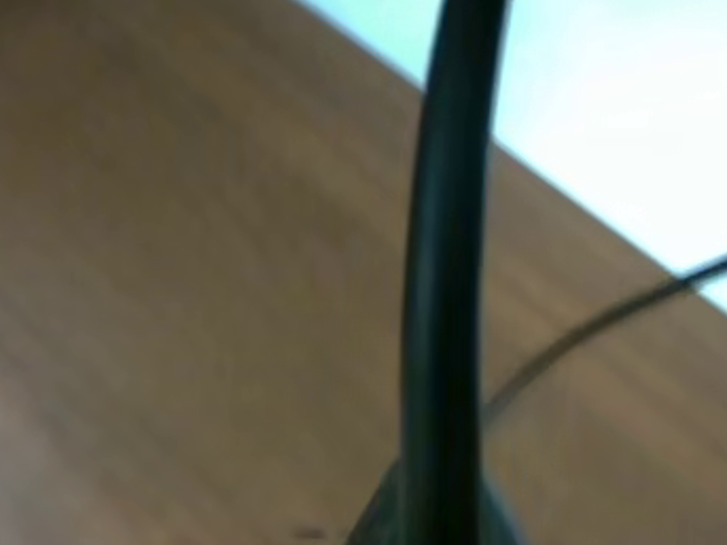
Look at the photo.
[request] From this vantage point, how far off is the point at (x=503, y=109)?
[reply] roughly 60.1 cm
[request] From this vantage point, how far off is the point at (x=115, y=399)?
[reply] roughly 51.2 cm
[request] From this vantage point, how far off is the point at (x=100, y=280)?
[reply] roughly 55.6 cm
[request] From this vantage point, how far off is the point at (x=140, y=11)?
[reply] roughly 69.6 cm
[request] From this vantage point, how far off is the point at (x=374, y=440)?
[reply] roughly 50.3 cm
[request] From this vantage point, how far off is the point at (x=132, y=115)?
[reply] roughly 63.3 cm
